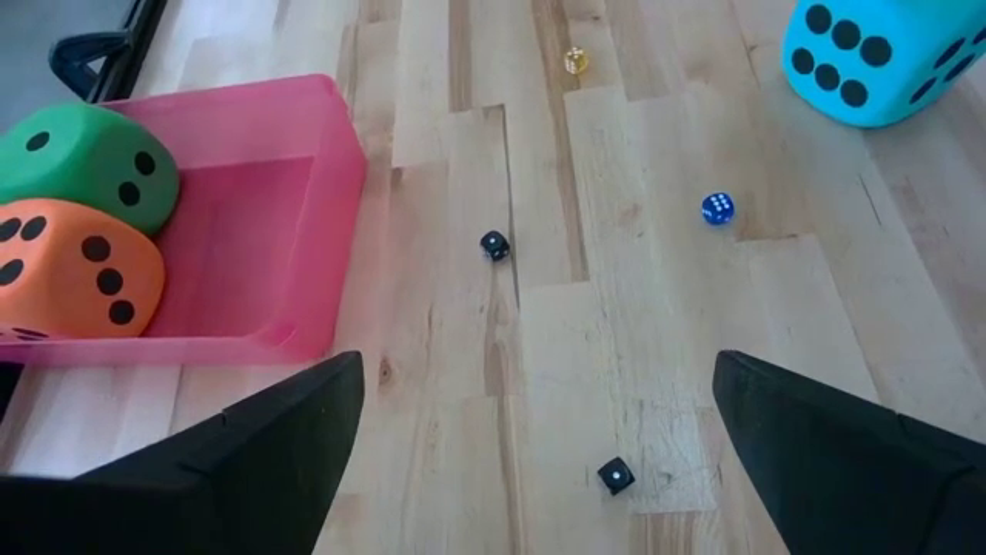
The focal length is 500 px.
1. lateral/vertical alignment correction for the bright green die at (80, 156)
Shift it 282 millimetres left and 23 millimetres up.
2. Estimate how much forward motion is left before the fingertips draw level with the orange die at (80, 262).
Still 186 millimetres.
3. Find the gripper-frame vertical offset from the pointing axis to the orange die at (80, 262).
Shift 35 millimetres down.
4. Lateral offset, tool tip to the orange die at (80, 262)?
It comes to 261 millimetres left.
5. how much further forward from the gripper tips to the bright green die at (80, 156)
Close to 233 millimetres.
